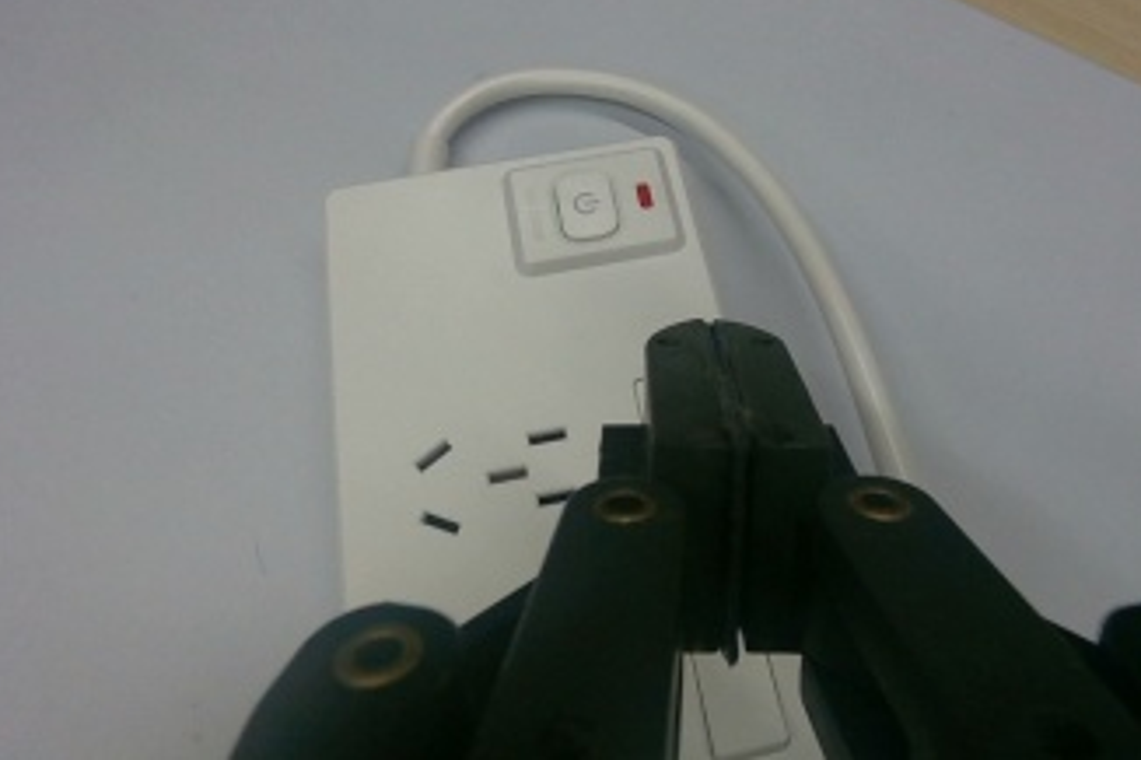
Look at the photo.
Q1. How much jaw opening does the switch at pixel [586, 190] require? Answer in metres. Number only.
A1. 0.013

